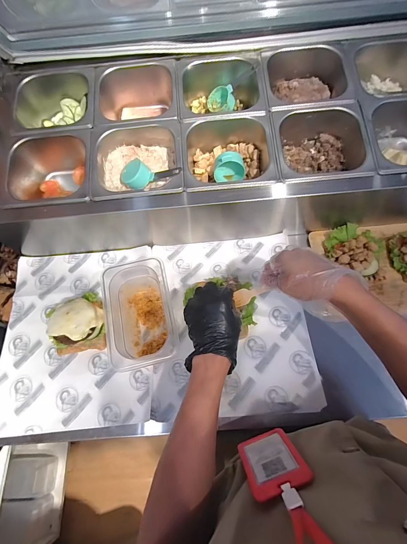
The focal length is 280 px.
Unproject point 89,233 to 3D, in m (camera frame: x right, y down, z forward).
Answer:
(-0.268, -0.090, 0.662)

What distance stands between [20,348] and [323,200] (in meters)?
0.711

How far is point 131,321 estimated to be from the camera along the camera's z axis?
52.5 centimetres

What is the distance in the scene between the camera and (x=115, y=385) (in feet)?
1.750

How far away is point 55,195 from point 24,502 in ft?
3.549

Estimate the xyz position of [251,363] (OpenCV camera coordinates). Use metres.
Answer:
(0.091, 0.172, 0.534)

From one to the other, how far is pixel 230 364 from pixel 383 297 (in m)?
0.369

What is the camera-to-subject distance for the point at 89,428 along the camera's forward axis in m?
0.507

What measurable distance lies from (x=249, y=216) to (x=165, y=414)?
17.55 inches

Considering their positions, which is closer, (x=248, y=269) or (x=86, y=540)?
(x=248, y=269)

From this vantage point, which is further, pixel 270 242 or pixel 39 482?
pixel 39 482

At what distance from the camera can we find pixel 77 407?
52.0cm

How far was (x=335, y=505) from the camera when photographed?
25.6 cm

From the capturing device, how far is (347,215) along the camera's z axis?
632 mm

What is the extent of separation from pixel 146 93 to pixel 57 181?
290 millimetres

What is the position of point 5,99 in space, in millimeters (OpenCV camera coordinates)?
(-445, -388, 634)

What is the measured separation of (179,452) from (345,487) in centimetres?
18.3

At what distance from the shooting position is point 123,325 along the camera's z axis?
478 mm

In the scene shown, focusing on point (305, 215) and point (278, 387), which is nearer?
point (278, 387)

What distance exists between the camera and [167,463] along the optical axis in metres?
0.344

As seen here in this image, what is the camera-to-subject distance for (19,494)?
987mm

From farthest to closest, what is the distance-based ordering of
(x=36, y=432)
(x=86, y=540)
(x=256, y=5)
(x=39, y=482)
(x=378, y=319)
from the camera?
1. (x=86, y=540)
2. (x=39, y=482)
3. (x=256, y=5)
4. (x=36, y=432)
5. (x=378, y=319)

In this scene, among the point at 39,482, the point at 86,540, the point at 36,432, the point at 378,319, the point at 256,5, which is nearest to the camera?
the point at 378,319
